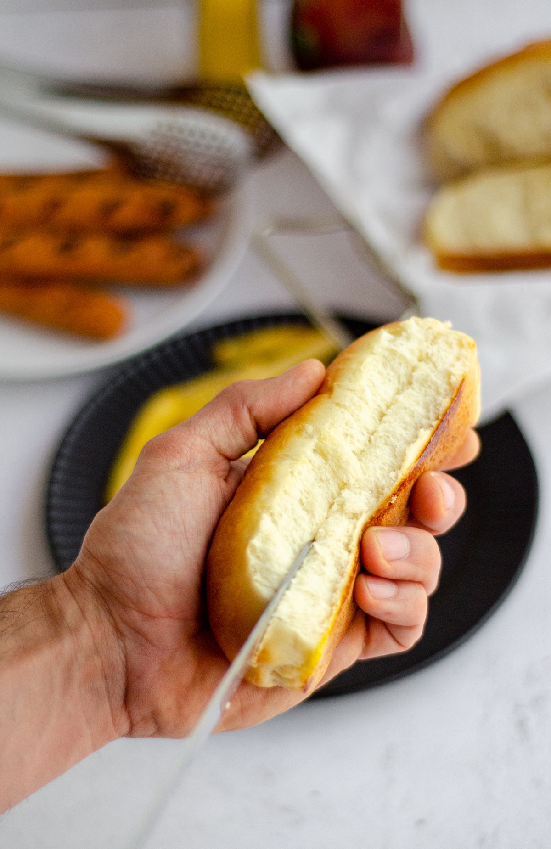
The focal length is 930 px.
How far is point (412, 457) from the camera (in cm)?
33.6
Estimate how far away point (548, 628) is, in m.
0.427
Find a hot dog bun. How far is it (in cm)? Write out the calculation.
Pixel: (334, 491)
Edges: (233, 657), (439, 323)
Size in the image = sqrt((439 - 233)**2 + (657 - 323)**2) = 392 px
Physical size ~ 14.1 cm
Distance = focal length * physical size / size in the image = 930 * 14.1 / 392 = 33.5 cm
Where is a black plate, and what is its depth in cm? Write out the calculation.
Pixel: (463, 548)
Edges: (73, 423), (521, 562)
Size in the image = sqrt((521 - 73)**2 + (562 - 423)**2) = 469 px
Physical size ~ 22.5 cm
Distance = focal length * physical size / size in the image = 930 * 22.5 / 469 = 44.6 cm
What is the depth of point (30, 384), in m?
0.536
